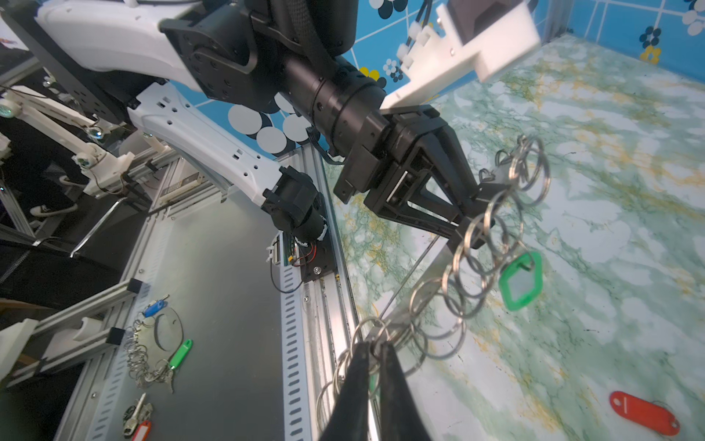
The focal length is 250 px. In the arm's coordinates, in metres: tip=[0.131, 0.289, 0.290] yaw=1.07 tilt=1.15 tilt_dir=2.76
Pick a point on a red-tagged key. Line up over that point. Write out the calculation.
Red-tagged key: pixel (644, 412)
Going straight down, the gripper lands at: (429, 400)
Error right in the image ≈ 0.212 m
Error up in the image ≈ -0.017 m
Image right, in the arm's axes = (cos(yaw), sin(yaw)) = (cos(1.07), sin(1.07)) = (0.480, 0.877)
Image up, in the arm's axes = (-sin(yaw), cos(yaw)) = (-0.877, 0.480)
Move = error right * image right + error up * image up = 0.212 * (0.480, 0.877) + (-0.017) * (-0.877, 0.480) = (0.117, 0.178) m
New position = tip + move = (0.131, 0.289) + (0.117, 0.178) = (0.248, 0.467) m
Length of the move = sqrt(0.117^2 + 0.178^2) = 0.213 m
Lined up before moving (within 0.02 m)? 0.213 >= 0.02, so no
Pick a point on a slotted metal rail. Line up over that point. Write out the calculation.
Slotted metal rail: pixel (294, 324)
Going straight down, the gripper lands at: (429, 400)
Error right in the image ≈ -0.212 m
Error up in the image ≈ 0.105 m
Image right, in the arm's axes = (cos(yaw), sin(yaw)) = (cos(1.07), sin(1.07)) = (0.480, 0.877)
Image up, in the arm's axes = (-sin(yaw), cos(yaw)) = (-0.877, 0.480)
Move = error right * image right + error up * image up = -0.212 * (0.480, 0.877) + 0.105 * (-0.877, 0.480) = (-0.194, -0.136) m
New position = tip + move = (0.131, 0.289) + (-0.194, -0.136) = (-0.063, 0.153) m
Length of the move = sqrt((-0.194)^2 + (-0.136)^2) = 0.237 m
Lined up before moving (within 0.02 m)? 0.237 >= 0.02, so no
